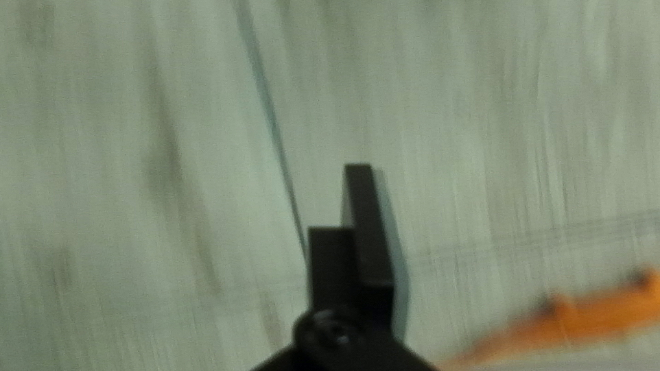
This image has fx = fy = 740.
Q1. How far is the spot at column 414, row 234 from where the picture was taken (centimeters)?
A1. 38.0 centimeters.

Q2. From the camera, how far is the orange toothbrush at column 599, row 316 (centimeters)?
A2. 39.4 centimeters.

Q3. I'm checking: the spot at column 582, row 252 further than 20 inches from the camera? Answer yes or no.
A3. No.

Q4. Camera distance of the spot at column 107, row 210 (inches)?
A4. 14.5 inches.

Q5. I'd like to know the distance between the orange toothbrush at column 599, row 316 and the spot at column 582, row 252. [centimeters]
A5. 3.7 centimeters.

